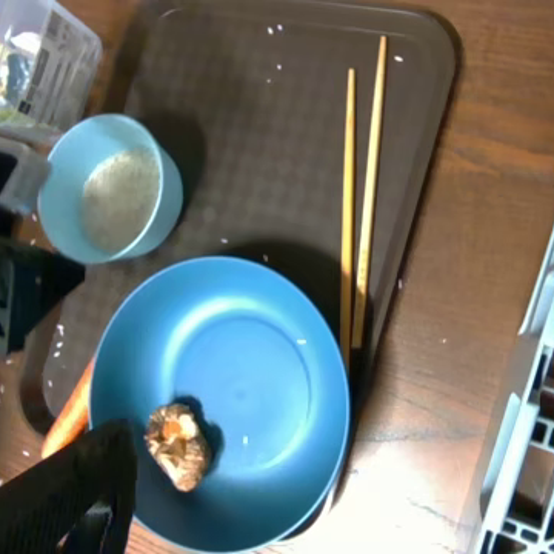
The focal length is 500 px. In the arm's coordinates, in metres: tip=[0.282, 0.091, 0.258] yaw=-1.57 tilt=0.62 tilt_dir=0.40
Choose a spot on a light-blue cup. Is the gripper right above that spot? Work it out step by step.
Light-blue cup: pixel (106, 136)
Going straight down, the gripper lands at: (452, 375)
Offset right in the picture ~ -0.279 m
Offset up in the picture ~ 0.191 m
Picture right, in the arm's axes = (cos(yaw), sin(yaw)) = (cos(-1.57), sin(-1.57)) = (0.001, -1.000)
Picture up, in the arm's axes = (-sin(yaw), cos(yaw)) = (1.000, 0.001)
Move = offset right * picture right + offset up * picture up = -0.279 * (0.001, -1.000) + 0.191 * (1.000, 0.001) = (0.191, 0.279) m
Target = tip + move = (0.282, 0.091) + (0.191, 0.279) = (0.473, 0.370) m
Distance to move = sqrt(0.191**2 + 0.279**2) = 0.338 m
Lined up (within 0.02 m)? 0.338 >= 0.02, so no
